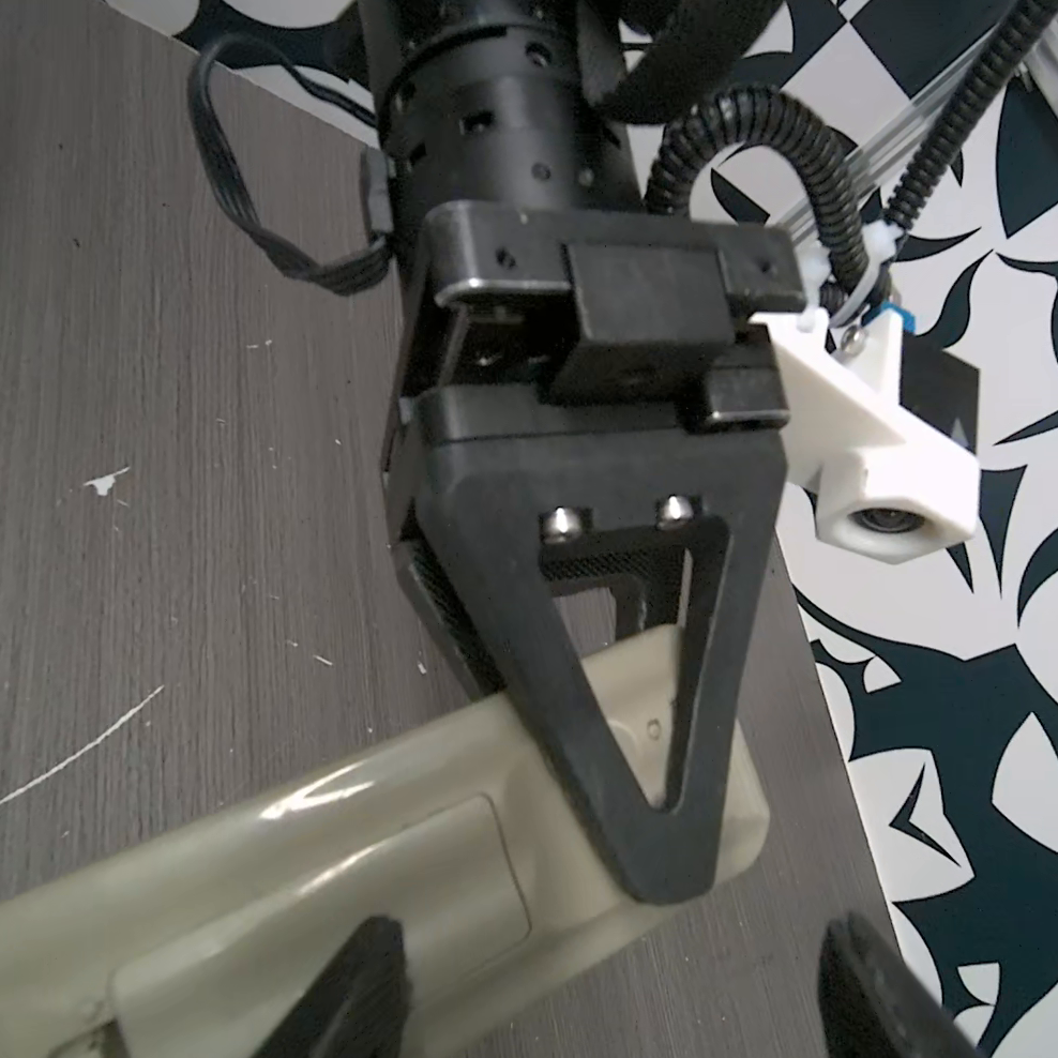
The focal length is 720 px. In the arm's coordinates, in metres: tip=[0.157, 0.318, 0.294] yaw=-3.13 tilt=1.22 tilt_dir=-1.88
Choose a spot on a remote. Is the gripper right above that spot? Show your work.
Remote: pixel (4, 990)
Where the gripper would land: (475, 981)
Offset right in the picture ≈ -0.058 m
Offset up in the picture ≈ -0.003 m
Picture right, in the arm's axes = (cos(yaw), sin(yaw)) = (cos(-3.13), sin(-3.13)) = (-1.000, -0.012)
Picture up, in the arm's axes = (-sin(yaw), cos(yaw)) = (0.012, -1.000)
Move = offset right × picture right + offset up × picture up = -0.058 × (-1.000, -0.012) + (-0.003) × (0.012, -1.000) = (0.058, 0.004) m
Goal = tip + move = (0.157, 0.318) + (0.058, 0.004) = (0.215, 0.322) m
Length of the move = √(0.058² + 0.004²) = 0.058 m
Lined up (within 0.02 m)? 0.058 ≥ 0.02, so no
